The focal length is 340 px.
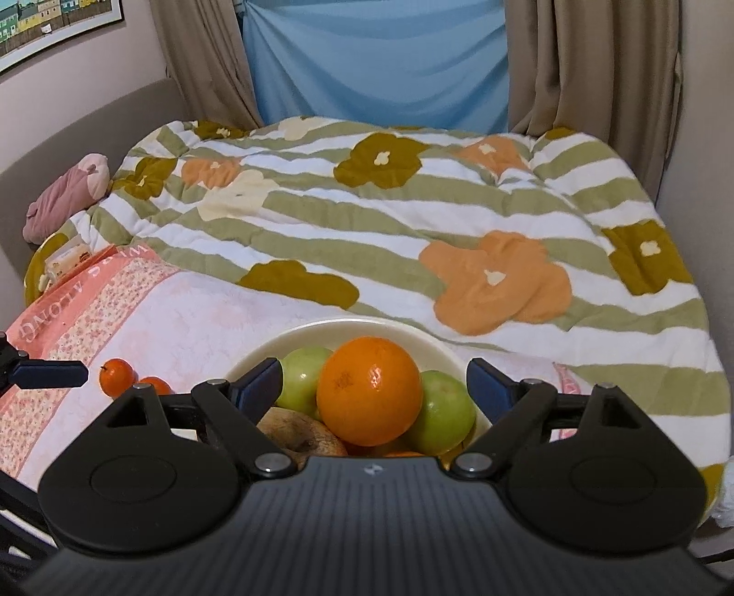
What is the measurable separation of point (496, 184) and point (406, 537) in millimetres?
810

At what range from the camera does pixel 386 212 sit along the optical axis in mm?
725

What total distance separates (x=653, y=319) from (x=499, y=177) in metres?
0.537

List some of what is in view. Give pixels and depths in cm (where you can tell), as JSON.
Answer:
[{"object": "big orange", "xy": [369, 390], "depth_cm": 15.3}, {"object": "packet", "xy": [60, 261]}, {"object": "pink plush", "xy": [63, 196]}]

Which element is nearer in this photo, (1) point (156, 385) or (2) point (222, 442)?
(2) point (222, 442)

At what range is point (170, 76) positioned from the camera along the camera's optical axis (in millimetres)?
1242

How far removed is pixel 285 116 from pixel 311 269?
45.86 inches

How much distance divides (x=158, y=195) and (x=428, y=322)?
93.9 centimetres

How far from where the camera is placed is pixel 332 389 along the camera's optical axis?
161 mm

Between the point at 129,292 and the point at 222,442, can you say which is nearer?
the point at 222,442

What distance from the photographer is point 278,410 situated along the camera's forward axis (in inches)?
6.44

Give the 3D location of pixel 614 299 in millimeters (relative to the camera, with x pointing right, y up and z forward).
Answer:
(414, -25, 478)

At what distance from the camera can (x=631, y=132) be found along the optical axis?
2.733 ft

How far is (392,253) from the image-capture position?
621mm

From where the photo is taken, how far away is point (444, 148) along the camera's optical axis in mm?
877

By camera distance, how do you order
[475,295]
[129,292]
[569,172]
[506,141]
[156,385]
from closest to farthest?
[156,385], [129,292], [475,295], [569,172], [506,141]

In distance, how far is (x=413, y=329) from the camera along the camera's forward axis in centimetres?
24.1

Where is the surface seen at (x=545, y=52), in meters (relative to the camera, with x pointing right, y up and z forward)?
(0.494, 0.660, 0.714)
